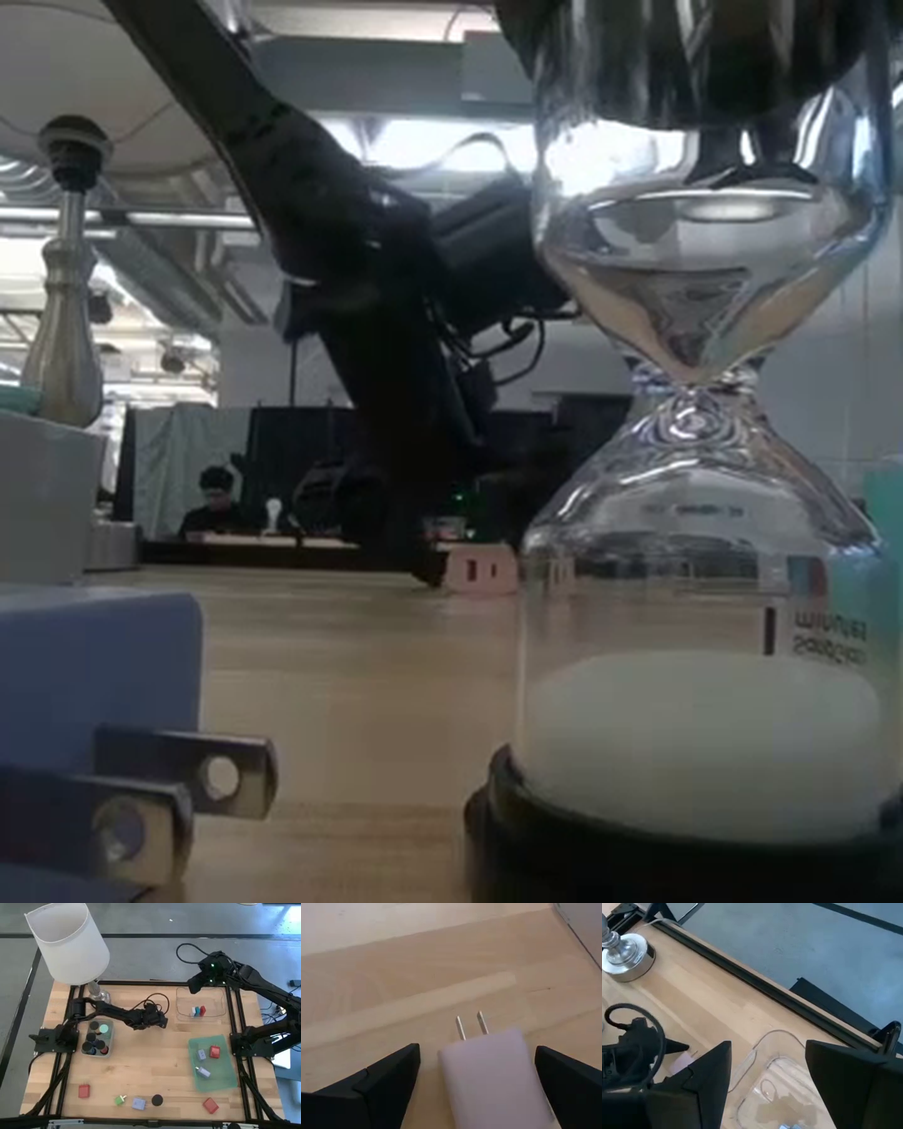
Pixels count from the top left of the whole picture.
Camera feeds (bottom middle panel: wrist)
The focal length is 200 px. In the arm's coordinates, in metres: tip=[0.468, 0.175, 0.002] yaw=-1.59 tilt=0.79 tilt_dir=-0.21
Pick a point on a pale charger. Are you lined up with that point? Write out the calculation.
Pale charger: pixel (496, 1076)
Where the gripper would land if lowered straight down: (476, 1053)
Offset right in the image ≈ 0.002 m
Offset up in the image ≈ -0.015 m
Image right, in the arm's axes = (cos(yaw), sin(yaw)) = (cos(-1.59), sin(-1.59)) = (-0.019, -1.000)
Image up, in the arm's axes = (-sin(yaw), cos(yaw)) = (1.000, -0.019)
Move = offset right × image right + offset up × image up = 0.002 × (-0.019, -1.000) + (-0.015) × (1.000, -0.019) = (-0.015, -0.002) m
Target = tip + move = (0.468, 0.175) + (-0.015, -0.002) = (0.453, 0.173) m
Length of the move = √((-0.015)² + (-0.002)²) = 0.015 m
Lined up (within 0.02 m)? 0.015 < 0.02, so yes
